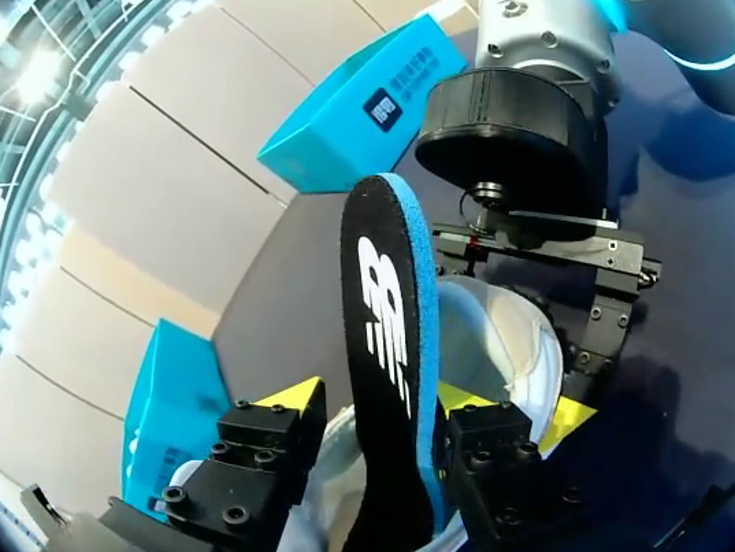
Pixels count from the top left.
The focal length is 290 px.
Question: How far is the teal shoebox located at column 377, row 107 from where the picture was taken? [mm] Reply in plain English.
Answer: In camera coordinates, the teal shoebox located at column 377, row 107 has a depth of 369 millimeters.

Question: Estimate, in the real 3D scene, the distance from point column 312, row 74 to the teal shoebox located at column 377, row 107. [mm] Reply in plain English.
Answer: The segment joining point column 312, row 74 and the teal shoebox located at column 377, row 107 has a length of 1696 millimeters.

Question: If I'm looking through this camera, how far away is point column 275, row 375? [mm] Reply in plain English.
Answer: The image puts point column 275, row 375 at a depth of 356 millimeters.

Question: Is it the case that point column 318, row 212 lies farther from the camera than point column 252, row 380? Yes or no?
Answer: Yes

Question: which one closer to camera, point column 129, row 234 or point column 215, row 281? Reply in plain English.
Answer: Between point column 129, row 234 and point column 215, row 281, the lens is nearest to point column 129, row 234.

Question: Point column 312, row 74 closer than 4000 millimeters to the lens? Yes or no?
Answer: Yes

